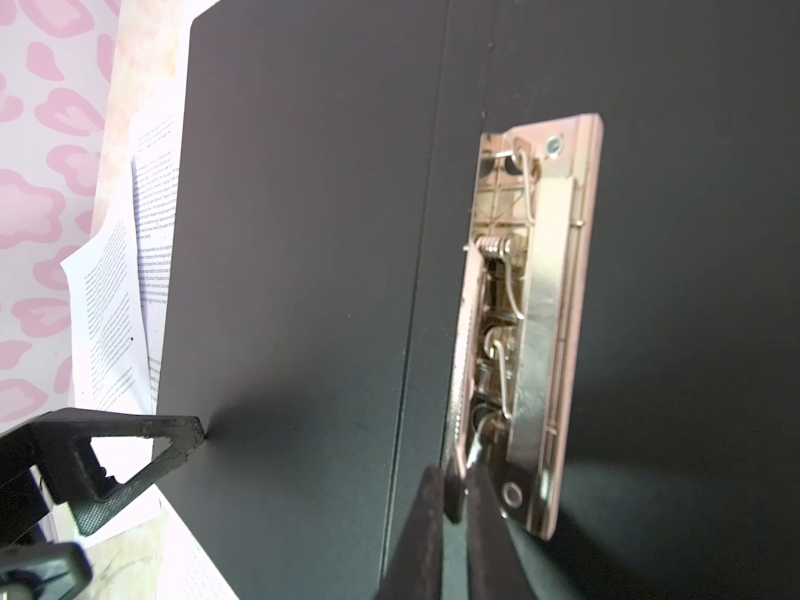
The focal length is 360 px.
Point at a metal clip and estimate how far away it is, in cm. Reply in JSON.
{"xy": [518, 320], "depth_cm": 9.4}
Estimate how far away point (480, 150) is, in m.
0.11
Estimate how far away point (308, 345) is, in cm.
15.4
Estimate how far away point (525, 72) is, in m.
0.10
